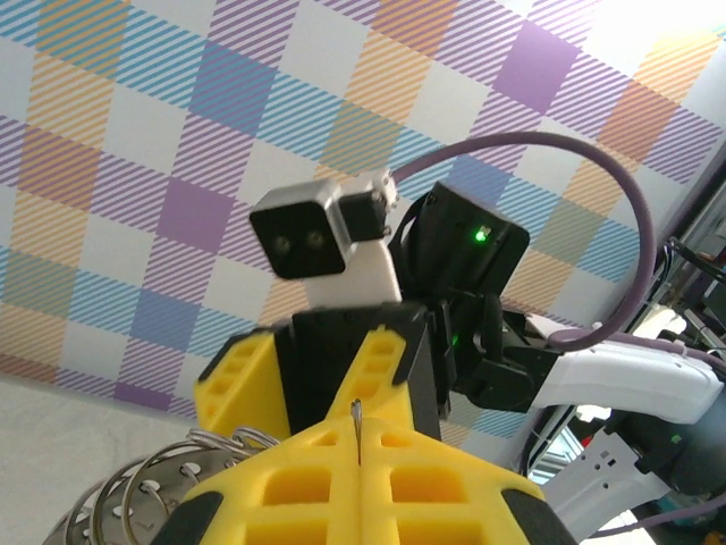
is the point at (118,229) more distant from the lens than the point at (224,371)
yes

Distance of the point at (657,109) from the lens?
61.5 cm or so.

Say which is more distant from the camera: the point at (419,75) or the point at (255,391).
That's the point at (419,75).

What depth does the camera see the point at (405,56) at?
About 55.3 cm.

